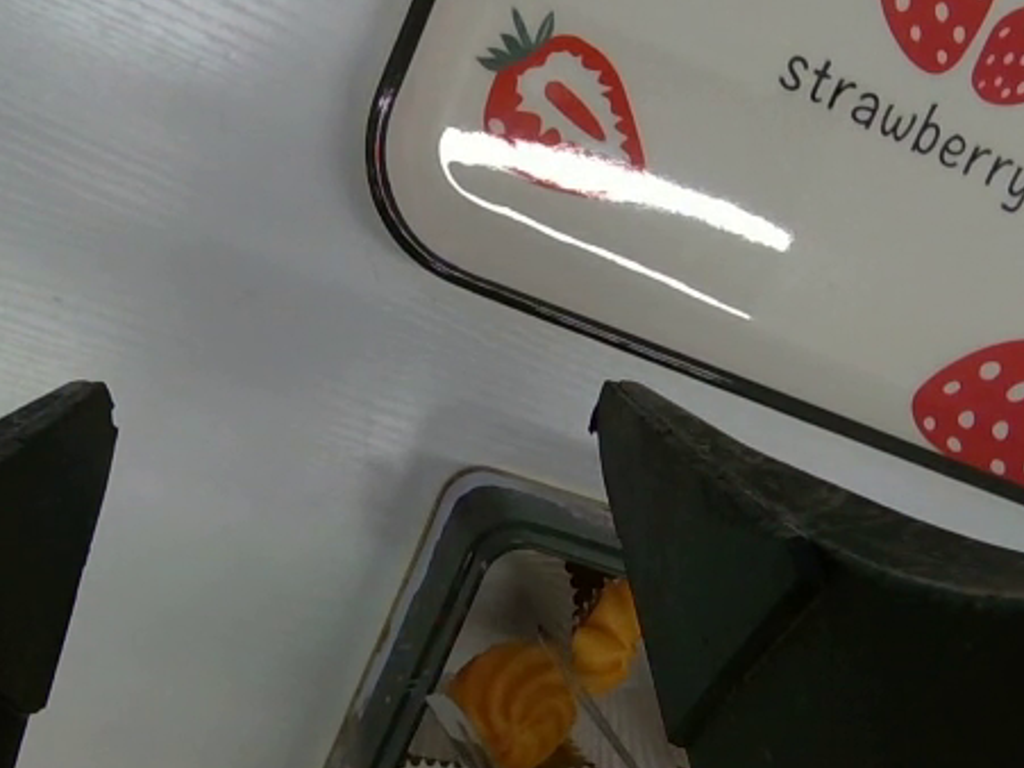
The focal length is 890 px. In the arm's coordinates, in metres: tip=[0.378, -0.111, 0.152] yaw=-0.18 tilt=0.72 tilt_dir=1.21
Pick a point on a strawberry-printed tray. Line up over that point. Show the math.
Strawberry-printed tray: at (773, 135)
Where the gripper would land: (304, 273)
Error right in the image ≈ 0.155 m
Error up in the image ≈ 0.042 m
Image right, in the arm's axes = (cos(yaw), sin(yaw)) = (cos(-0.18), sin(-0.18)) = (0.984, -0.179)
Image up, in the arm's axes = (-sin(yaw), cos(yaw)) = (0.179, 0.984)
Move = error right × image right + error up × image up = 0.155 × (0.984, -0.179) + 0.042 × (0.179, 0.984) = (0.160, 0.014) m
New position = tip + move = (0.378, -0.111) + (0.160, 0.014) = (0.538, -0.097) m
Distance to move = √(0.160² + 0.014²) = 0.161 m
Lined up before moving (within 0.02 m)? 0.161 ≥ 0.02, so no
